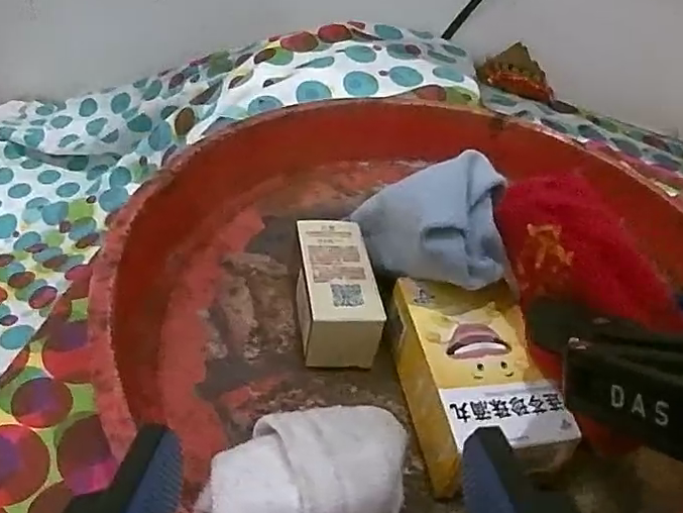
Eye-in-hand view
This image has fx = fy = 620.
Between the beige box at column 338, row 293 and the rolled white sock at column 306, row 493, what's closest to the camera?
the rolled white sock

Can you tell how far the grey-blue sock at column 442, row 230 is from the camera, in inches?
around 8.9 inches

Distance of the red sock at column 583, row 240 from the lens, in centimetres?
around 20.8 centimetres

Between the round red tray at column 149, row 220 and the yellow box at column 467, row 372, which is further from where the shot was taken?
the round red tray

